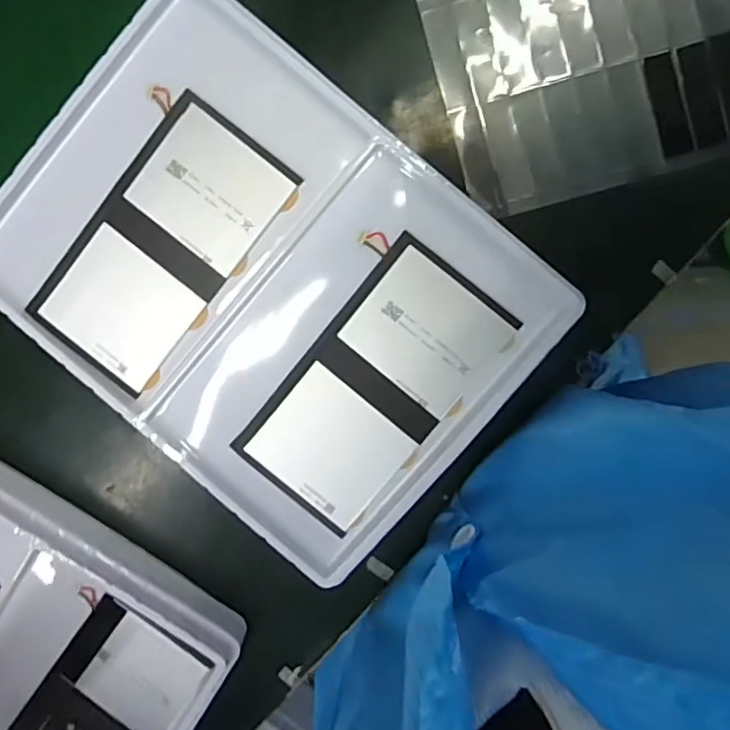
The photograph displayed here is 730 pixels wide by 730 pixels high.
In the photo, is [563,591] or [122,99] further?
[122,99]

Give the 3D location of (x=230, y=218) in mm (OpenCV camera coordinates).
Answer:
(-84, -92, 330)

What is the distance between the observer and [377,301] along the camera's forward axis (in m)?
0.343

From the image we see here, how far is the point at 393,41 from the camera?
14.35 inches

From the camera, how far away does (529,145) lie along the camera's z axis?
1.241 feet

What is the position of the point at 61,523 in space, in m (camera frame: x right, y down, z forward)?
(-0.219, 0.112, 0.400)

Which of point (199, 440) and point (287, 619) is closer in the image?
point (199, 440)

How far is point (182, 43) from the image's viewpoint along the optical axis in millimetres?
308

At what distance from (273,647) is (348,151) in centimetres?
37.3

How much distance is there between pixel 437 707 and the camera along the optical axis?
0.226m

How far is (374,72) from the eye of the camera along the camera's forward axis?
36.6 cm

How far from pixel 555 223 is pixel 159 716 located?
447 mm

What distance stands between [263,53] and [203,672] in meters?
0.417

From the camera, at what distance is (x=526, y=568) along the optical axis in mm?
289

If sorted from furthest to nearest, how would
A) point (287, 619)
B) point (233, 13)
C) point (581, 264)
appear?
point (287, 619) > point (581, 264) > point (233, 13)

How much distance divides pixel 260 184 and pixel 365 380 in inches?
5.38

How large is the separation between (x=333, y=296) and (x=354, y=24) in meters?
0.194

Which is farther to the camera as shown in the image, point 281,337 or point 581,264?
point 581,264

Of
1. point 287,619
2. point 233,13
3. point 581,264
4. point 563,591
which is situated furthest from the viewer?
point 287,619

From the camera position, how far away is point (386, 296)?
1.124 feet

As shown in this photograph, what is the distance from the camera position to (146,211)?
1.064 feet

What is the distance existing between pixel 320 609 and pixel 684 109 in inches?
17.46

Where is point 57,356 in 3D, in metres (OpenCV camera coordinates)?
(-0.194, -0.007, 0.337)
